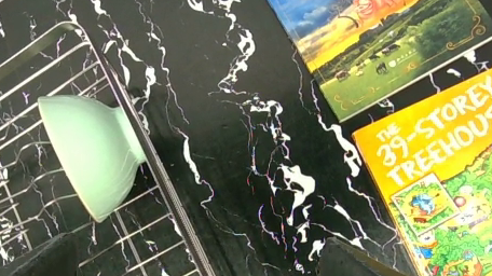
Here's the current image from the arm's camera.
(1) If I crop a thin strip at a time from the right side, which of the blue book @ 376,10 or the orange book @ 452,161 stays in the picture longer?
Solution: the blue book
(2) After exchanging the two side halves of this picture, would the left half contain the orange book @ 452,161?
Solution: yes
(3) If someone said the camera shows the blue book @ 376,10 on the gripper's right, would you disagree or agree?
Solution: agree
